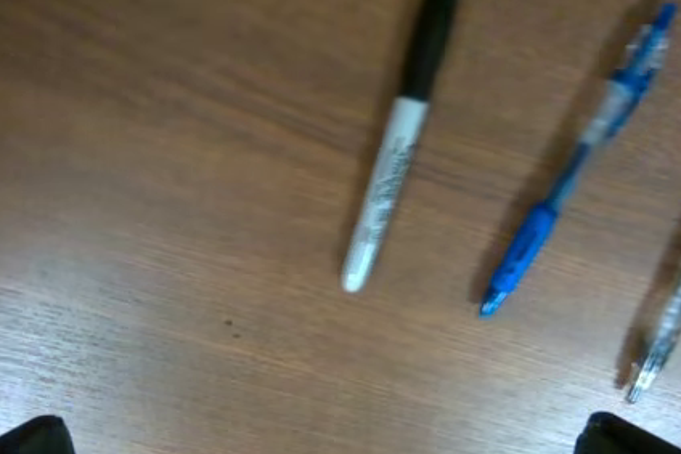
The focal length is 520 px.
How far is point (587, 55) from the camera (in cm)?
20.8
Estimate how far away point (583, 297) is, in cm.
24.0
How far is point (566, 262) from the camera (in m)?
0.236
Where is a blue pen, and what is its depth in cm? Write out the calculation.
Location: (632, 77)
Edges: (489, 315), (675, 6)
Span in the image = sqrt((675 - 489)^2 + (315 - 6)^2) = 361 px
True span: about 14.2 cm
Depth = focal length * true span / span in the image = 520 * 14.2 / 361 = 20.5 cm
